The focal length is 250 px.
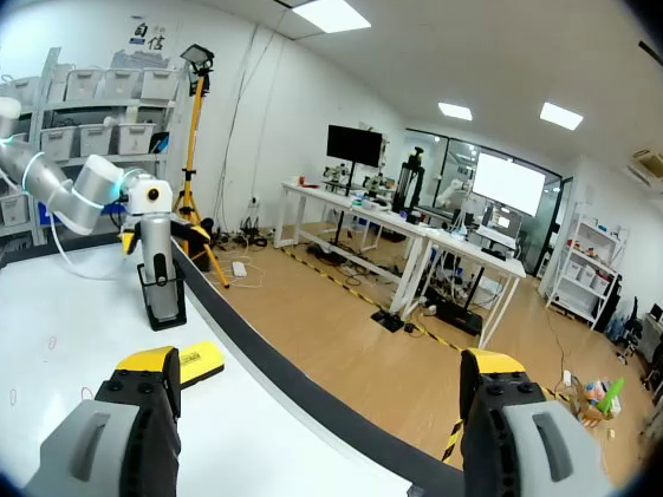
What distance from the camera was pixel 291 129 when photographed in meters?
2.948

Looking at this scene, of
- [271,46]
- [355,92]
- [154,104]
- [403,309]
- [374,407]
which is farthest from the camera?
[355,92]

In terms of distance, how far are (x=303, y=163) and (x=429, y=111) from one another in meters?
3.091

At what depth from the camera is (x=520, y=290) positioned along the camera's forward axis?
315.0cm

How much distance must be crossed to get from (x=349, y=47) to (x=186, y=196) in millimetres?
2747

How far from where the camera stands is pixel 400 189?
3.900 m

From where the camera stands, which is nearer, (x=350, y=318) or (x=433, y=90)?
(x=350, y=318)

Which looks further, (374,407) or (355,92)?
(355,92)

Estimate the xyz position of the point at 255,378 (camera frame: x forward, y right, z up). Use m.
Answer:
(0.319, -0.109, -0.192)

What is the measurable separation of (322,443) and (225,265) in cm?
212.4

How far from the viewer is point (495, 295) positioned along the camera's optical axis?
90.71 inches

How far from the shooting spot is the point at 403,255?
11.390 feet

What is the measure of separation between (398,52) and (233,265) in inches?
123.53

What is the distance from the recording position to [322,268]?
2.514 m

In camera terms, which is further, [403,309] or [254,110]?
[254,110]

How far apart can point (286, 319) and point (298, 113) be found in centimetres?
260.8

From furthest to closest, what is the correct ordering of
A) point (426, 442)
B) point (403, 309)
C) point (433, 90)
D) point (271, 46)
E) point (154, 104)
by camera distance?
point (433, 90)
point (271, 46)
point (403, 309)
point (154, 104)
point (426, 442)

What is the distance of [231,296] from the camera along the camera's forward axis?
1.736 metres

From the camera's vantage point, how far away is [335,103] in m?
3.361

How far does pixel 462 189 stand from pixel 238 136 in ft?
8.555

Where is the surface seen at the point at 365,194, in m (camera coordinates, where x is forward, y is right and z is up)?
(2.381, 0.337, 0.529)

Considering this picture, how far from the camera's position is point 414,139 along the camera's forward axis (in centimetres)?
536.8

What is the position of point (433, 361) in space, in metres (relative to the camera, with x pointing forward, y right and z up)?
(1.495, 0.708, -0.782)
